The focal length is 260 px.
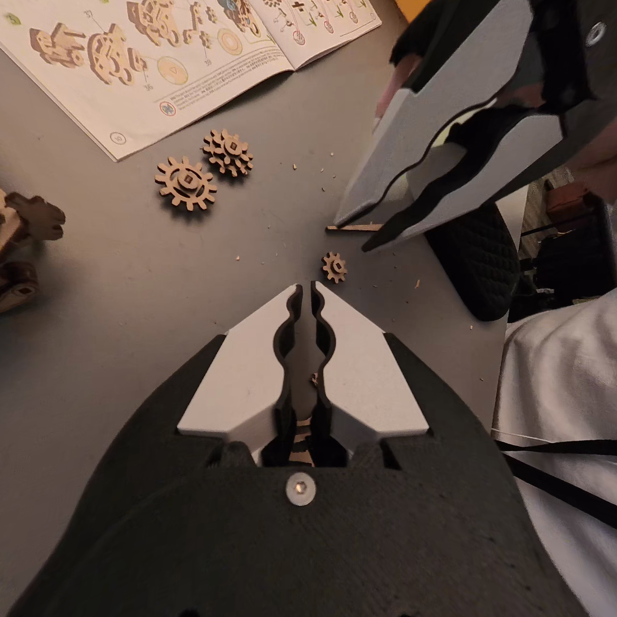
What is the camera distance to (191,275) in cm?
13.9

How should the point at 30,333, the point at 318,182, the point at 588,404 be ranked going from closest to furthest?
the point at 30,333
the point at 318,182
the point at 588,404

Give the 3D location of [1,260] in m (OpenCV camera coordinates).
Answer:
(-0.095, -0.015, 0.080)

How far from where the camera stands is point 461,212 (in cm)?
14.1

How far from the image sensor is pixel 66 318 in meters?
0.111

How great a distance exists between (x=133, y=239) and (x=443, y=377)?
261 millimetres

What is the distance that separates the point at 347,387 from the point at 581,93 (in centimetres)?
15.9

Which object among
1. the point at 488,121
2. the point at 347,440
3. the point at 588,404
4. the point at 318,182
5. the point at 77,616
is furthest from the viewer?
the point at 588,404

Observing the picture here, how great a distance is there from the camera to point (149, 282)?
128 mm

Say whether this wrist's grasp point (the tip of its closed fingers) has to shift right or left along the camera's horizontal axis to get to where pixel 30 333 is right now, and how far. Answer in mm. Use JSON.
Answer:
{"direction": "left", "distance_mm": 111}

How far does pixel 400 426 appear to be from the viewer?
0.213ft

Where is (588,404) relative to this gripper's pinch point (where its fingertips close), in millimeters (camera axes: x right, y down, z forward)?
(249, 99, 77)

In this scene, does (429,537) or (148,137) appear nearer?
(429,537)

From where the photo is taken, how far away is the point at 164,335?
0.424 feet

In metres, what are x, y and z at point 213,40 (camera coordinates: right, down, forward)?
(-0.057, -0.162, 0.156)

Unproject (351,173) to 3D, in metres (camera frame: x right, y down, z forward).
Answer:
(0.036, -0.112, 0.214)

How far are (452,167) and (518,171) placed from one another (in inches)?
1.17

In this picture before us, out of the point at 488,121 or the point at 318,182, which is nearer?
the point at 488,121

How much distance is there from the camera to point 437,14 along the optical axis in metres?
0.108

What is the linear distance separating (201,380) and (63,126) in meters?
0.138

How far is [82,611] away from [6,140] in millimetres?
163

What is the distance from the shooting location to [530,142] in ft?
0.397

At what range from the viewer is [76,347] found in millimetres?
111

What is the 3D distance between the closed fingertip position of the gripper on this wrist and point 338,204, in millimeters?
86

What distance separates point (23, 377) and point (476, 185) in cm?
21.8

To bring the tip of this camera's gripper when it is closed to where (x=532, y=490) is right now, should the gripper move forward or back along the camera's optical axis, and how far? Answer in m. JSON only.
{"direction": "forward", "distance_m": 0.086}

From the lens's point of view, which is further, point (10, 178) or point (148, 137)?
point (148, 137)
